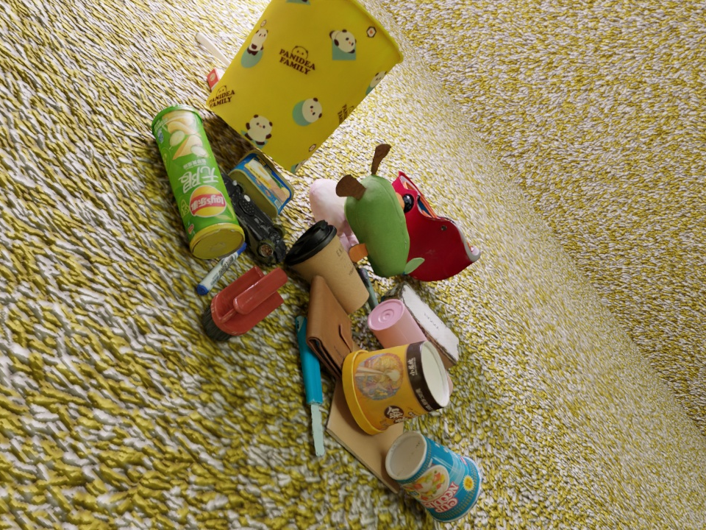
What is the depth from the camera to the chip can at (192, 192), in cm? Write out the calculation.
Edge pixels: (171, 106), (221, 257)
Actual span across the view ≈ 21.3 cm
Span in the image = √((221 − 171)² + (257 − 106)²) = 159 px
Focal length ≈ 670 px
Depth = focal length × actual span ÷ span in the image = 670 × 21.3 ÷ 159 = 89.8 cm
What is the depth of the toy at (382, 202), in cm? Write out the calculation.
Edge pixels: (375, 147), (413, 271)
Actual span across the view ≈ 22.8 cm
Span in the image = √((413 − 375)² + (271 − 147)²) = 130 px
Depth = focal length × actual span ÷ span in the image = 670 × 22.8 ÷ 130 = 117.5 cm
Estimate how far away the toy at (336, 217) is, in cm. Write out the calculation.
Edge pixels: (324, 178), (345, 250)
Actual span across the view ≈ 13.4 cm
Span in the image = √((345 − 324)² + (250 − 178)²) = 75 px
Depth = focal length × actual span ÷ span in the image = 670 × 13.4 ÷ 75 = 119.7 cm
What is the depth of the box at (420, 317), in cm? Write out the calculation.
Edge pixels: (389, 290), (458, 360)
Actual span across the view ≈ 17.8 cm
Span in the image = √((458 − 389)² + (360 − 290)²) = 98 px
Depth = focal length × actual span ÷ span in the image = 670 × 17.8 ÷ 98 = 121.7 cm
